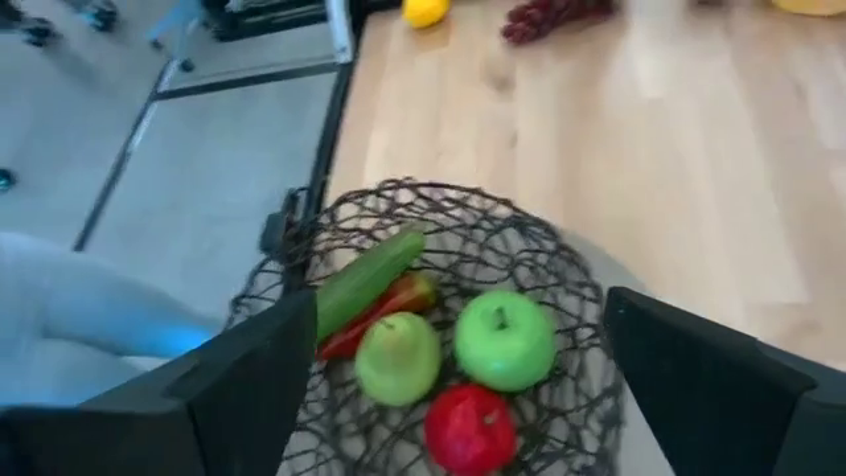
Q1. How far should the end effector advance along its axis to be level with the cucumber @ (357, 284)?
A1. 25 centimeters

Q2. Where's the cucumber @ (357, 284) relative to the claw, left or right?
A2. Left

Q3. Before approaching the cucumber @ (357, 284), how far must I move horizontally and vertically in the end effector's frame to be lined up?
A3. Left 7 centimeters; down 12 centimeters

